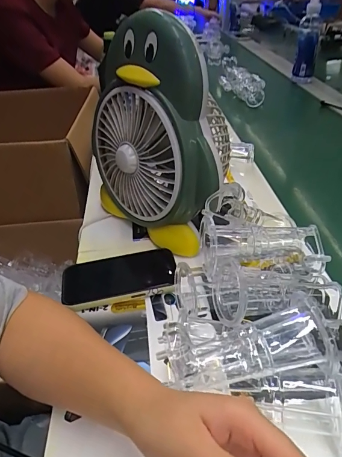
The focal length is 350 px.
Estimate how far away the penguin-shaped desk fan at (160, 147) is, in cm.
49.2
